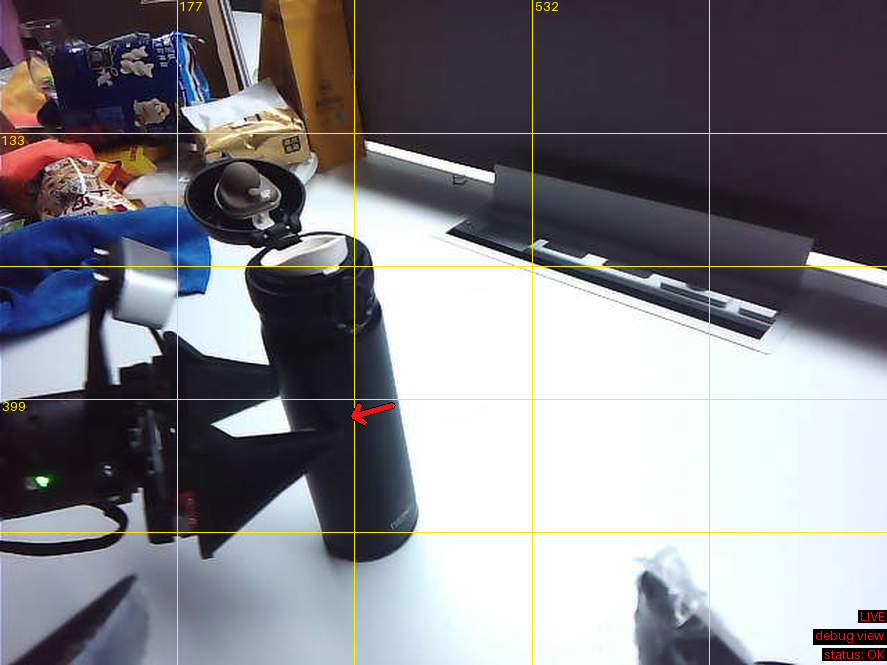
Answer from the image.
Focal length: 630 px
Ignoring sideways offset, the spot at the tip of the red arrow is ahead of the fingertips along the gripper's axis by 7.7 in.
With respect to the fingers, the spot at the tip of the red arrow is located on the left.
